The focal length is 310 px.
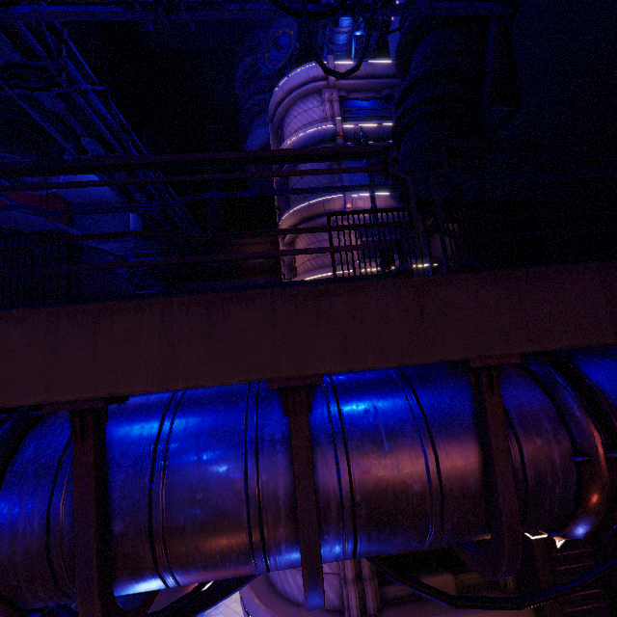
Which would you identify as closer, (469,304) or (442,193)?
(469,304)

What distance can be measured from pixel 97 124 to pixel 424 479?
59.9ft

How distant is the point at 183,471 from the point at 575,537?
343 cm

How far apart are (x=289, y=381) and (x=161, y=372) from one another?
89 cm

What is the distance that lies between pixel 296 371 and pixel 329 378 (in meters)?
0.94

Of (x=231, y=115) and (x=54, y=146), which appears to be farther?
(x=231, y=115)

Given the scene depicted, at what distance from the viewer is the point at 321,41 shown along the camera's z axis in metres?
33.9

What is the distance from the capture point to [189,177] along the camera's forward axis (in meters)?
2.61

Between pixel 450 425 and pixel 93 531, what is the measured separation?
2.77 metres

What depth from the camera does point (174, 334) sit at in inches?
86.4

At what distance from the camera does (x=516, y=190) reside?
8.64m

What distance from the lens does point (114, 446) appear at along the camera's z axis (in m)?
2.47

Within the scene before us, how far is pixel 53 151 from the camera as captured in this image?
31.6 metres

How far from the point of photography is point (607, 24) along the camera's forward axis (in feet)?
20.2

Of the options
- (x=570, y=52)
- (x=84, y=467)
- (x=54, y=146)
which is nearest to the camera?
(x=84, y=467)

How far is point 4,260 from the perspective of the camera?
6664 millimetres

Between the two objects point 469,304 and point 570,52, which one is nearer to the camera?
point 469,304

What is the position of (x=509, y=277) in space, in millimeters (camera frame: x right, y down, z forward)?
(1584, -247, 2432)

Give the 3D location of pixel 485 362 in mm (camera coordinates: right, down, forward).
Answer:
(1333, 410, 2324)

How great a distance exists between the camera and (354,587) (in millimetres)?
9273

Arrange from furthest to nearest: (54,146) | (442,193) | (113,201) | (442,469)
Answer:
(113,201)
(54,146)
(442,193)
(442,469)

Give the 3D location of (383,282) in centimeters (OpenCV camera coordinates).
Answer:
(57, -20, 236)

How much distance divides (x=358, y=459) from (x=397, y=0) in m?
30.1
